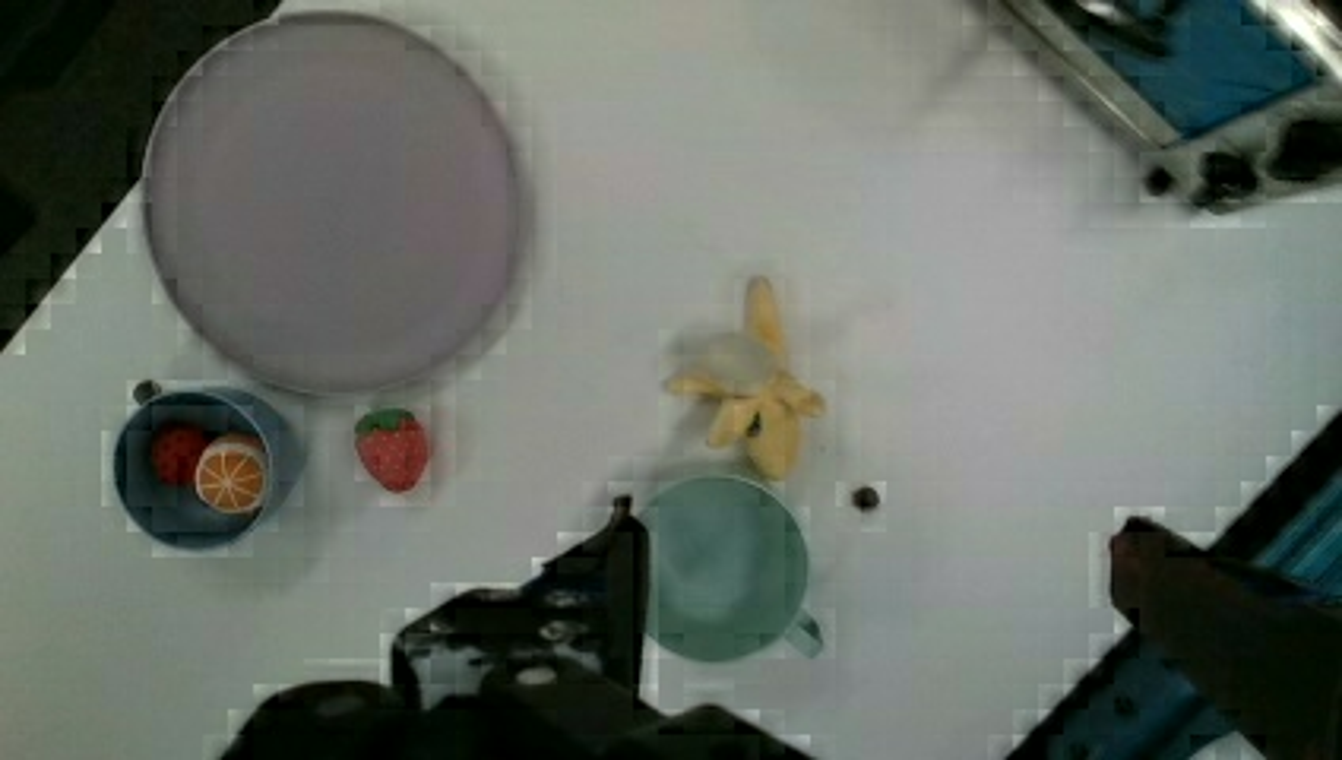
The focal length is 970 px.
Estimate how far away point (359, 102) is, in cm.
61.4
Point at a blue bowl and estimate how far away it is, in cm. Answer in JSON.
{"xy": [169, 514], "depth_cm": 59.1}
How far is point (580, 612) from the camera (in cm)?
12.2
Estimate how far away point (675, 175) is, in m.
0.625
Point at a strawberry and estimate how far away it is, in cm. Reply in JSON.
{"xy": [406, 454], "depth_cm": 59.9}
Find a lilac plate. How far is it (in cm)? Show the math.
Pixel: (333, 220)
Opposite edges: (147, 202), (517, 202)
Size in the image = 517 - 147 = 370 px
Actual size ≈ 22.7 cm
Depth = focal length · actual size / size in the image = 970 · 22.7 / 370 = 59.5 cm
